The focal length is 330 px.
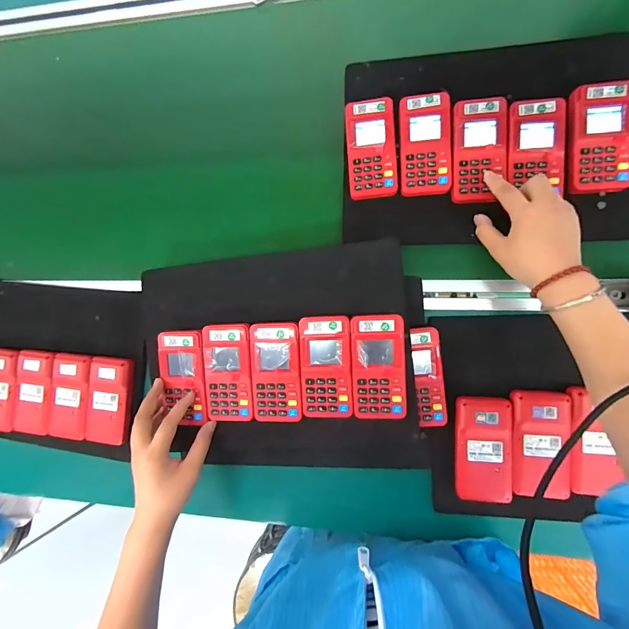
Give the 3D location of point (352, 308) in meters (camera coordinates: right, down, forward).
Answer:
(0.047, -0.008, 0.406)

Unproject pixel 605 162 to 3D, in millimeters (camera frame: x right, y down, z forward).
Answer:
(340, -178, 386)

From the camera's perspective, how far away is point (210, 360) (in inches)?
16.55

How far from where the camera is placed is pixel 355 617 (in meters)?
0.25

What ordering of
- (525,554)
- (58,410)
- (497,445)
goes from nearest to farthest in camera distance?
(525,554) → (497,445) → (58,410)

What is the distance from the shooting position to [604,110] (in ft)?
1.26

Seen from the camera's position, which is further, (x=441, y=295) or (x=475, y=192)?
(x=441, y=295)

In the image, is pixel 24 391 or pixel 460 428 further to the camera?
pixel 24 391

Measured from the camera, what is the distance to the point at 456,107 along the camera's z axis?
0.41 metres

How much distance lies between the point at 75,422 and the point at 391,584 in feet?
1.60

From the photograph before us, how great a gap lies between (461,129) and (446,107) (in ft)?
0.11

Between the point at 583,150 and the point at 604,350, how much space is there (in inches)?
9.88

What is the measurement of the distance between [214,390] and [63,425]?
0.898 feet

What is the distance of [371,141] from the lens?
1.407 ft

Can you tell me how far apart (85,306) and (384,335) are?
1.449 feet

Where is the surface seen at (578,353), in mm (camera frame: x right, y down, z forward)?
(256, 38, 321)

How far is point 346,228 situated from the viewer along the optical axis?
1.494ft

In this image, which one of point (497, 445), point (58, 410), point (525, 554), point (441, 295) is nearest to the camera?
point (525, 554)

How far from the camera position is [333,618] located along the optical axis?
25.4cm

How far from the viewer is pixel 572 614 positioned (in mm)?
225

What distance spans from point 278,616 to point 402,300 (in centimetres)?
32.9

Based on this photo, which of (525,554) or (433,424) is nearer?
(525,554)

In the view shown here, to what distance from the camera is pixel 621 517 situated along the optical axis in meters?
0.23
